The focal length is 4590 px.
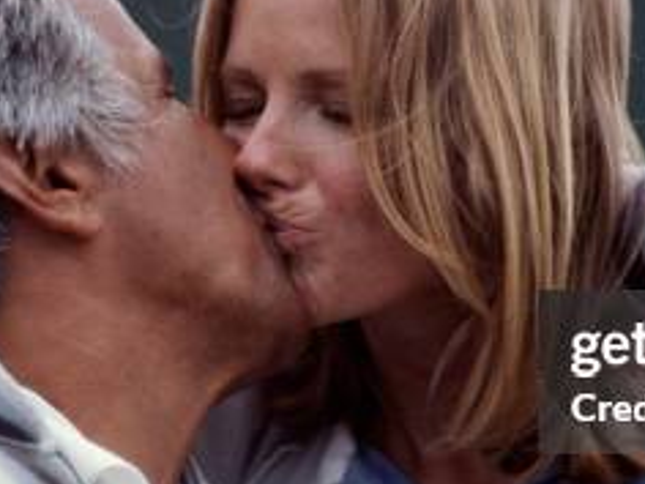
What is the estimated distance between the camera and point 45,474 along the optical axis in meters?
4.15

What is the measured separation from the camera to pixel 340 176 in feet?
14.9

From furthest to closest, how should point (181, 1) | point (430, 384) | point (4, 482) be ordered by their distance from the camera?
point (181, 1) → point (430, 384) → point (4, 482)

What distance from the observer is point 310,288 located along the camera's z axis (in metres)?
4.56

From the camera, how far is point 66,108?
4.40 meters

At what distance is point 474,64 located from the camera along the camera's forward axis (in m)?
4.52

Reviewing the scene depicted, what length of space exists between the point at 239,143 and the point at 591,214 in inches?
14.5

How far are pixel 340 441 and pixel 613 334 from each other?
1.12 ft

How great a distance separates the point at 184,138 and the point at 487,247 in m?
0.32

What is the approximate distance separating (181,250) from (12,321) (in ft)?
0.66

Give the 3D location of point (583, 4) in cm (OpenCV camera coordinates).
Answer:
(27, -24, 467)

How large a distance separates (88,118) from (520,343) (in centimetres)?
50

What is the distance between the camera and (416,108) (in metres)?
4.49

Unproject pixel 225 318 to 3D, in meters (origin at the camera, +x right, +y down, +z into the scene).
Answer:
(-0.10, 0.07, 4.50)

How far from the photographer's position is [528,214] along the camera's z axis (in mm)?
4508

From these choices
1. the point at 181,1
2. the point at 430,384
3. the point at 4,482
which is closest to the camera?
the point at 4,482

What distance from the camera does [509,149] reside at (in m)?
4.50

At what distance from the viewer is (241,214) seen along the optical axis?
15.0ft

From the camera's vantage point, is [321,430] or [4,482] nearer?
[4,482]

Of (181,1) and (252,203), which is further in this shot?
(181,1)

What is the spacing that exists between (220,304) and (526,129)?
0.35m

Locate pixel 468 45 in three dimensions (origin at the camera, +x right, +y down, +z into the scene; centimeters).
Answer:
(14, -19, 453)
